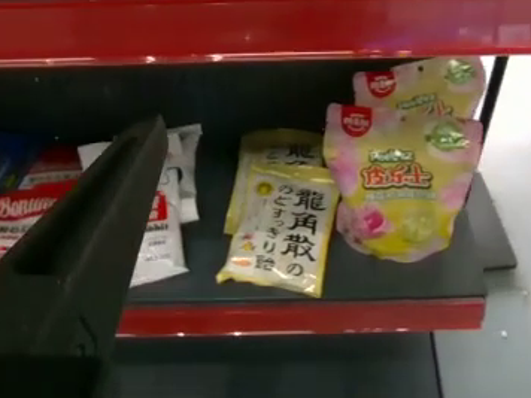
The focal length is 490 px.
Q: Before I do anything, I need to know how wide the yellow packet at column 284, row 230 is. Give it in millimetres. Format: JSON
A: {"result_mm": 117}
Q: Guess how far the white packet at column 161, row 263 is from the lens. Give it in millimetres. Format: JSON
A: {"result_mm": 614}
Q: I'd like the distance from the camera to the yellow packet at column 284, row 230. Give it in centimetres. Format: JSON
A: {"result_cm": 63.4}
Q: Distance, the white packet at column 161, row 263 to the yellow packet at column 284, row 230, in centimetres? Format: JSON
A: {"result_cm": 15.9}
